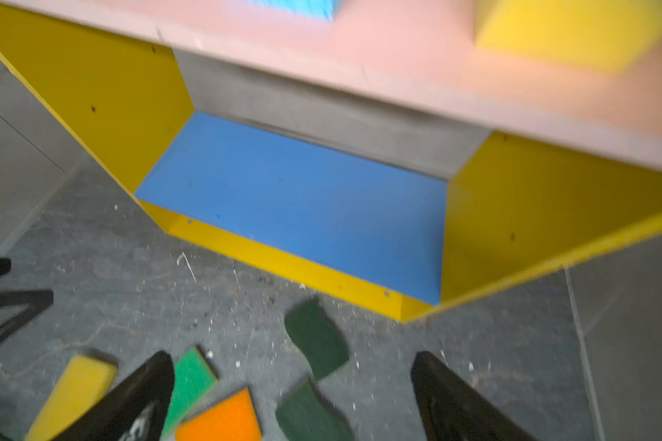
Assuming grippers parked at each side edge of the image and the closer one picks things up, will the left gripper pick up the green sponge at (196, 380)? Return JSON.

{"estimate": "yes"}

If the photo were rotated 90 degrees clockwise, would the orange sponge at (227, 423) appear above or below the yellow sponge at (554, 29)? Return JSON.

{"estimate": "above"}

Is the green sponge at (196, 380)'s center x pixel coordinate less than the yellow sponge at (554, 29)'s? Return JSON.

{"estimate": "yes"}

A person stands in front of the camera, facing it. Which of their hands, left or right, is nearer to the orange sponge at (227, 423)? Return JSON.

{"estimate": "right"}

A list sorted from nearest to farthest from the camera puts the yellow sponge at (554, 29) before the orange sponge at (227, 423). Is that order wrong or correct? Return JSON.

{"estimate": "correct"}

